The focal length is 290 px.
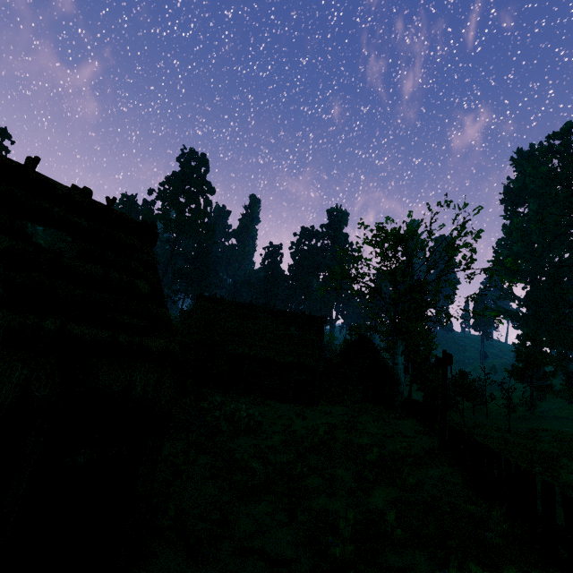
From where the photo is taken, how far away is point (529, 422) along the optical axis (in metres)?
36.5

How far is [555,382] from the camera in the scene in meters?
73.0

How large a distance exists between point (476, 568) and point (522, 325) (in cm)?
8174

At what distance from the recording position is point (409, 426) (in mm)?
15656

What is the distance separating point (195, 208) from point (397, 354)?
234ft

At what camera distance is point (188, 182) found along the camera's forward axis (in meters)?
79.4

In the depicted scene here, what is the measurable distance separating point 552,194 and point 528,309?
989 inches

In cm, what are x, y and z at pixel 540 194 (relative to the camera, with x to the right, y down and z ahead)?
(5676, -2052, 6406)

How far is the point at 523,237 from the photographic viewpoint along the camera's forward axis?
218 feet

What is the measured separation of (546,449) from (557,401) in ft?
207

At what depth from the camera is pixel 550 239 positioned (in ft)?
224

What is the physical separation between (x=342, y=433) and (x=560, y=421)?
38.2 metres

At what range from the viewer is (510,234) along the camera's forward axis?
243 feet

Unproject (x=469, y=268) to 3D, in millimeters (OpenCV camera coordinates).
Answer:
(13999, -1403, 21906)

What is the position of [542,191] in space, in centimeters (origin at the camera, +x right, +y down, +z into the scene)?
(6028, -2249, 6756)

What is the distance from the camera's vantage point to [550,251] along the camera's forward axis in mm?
66375

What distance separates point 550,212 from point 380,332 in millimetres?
49422

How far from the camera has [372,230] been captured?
75.1ft
